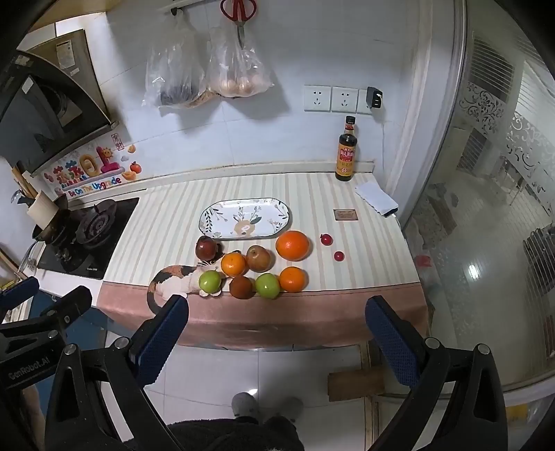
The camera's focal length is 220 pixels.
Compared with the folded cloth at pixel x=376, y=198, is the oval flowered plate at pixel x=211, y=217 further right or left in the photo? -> Left.
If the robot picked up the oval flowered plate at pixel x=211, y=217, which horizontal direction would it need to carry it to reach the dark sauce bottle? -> Right.
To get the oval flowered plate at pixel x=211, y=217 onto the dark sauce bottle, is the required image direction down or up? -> Up.
